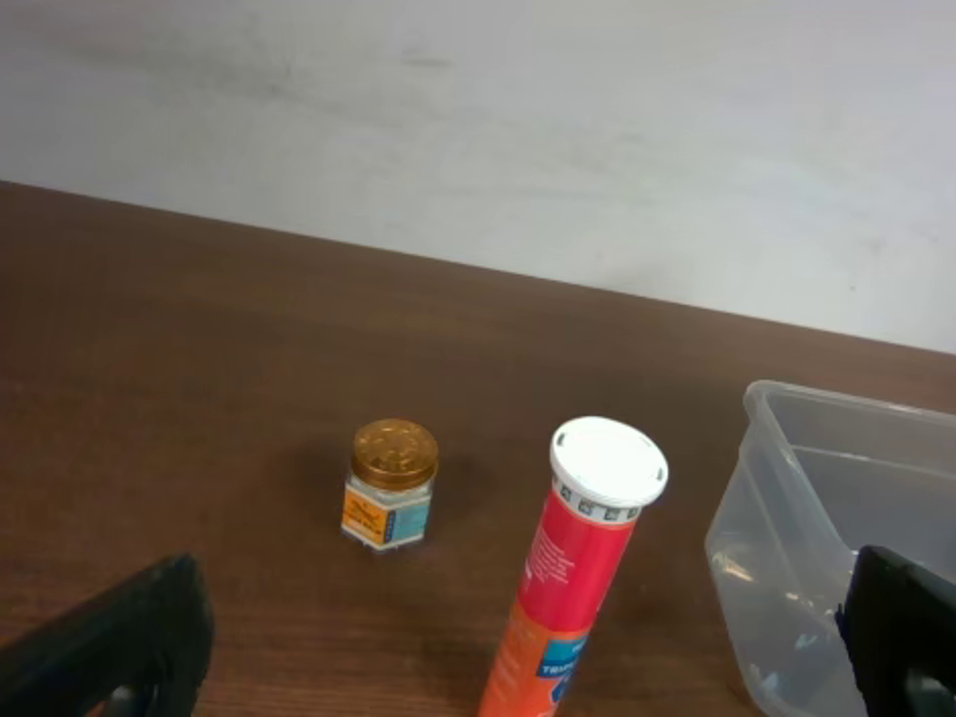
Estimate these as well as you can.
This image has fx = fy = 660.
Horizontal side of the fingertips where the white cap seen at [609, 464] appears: right
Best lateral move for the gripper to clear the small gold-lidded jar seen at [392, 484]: right.
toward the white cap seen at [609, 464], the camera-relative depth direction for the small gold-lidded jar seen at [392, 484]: closer
